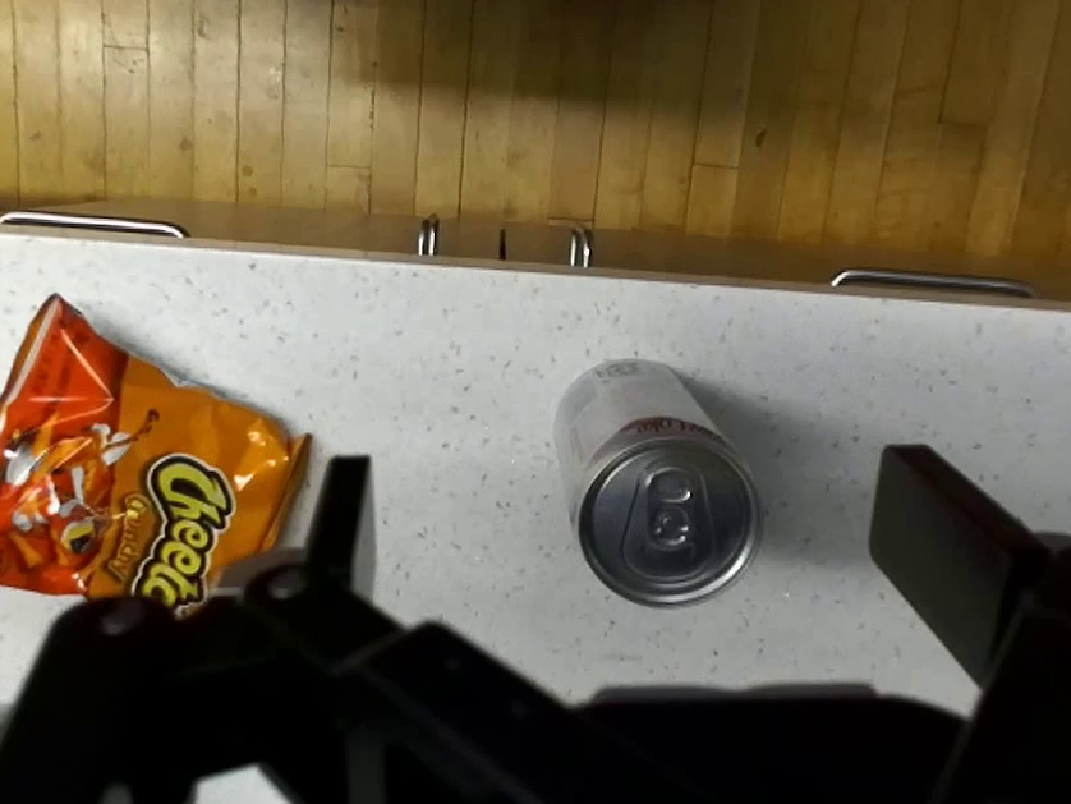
Query: Give me the width of the can @ (653, 471), please. (in cm)
Result: around 5.0 cm
Query: What's the camera depth reading for the can @ (653, 471) in cm?
Result: around 27.0 cm
